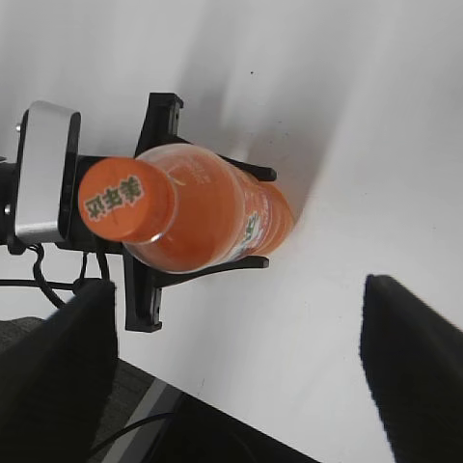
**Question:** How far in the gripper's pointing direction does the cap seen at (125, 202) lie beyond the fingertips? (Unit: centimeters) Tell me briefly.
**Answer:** Looks like 5.8 cm.

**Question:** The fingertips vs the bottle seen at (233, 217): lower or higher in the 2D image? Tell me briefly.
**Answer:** The fingertips are lower in the 2D image.

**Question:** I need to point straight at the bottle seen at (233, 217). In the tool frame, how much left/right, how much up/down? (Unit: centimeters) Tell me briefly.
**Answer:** Shift 0.1 cm left and 2.1 cm down.

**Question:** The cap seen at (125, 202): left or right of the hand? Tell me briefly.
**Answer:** Left, I think.

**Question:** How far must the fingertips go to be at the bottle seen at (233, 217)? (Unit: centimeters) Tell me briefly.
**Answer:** Distance is 10.5 cm.

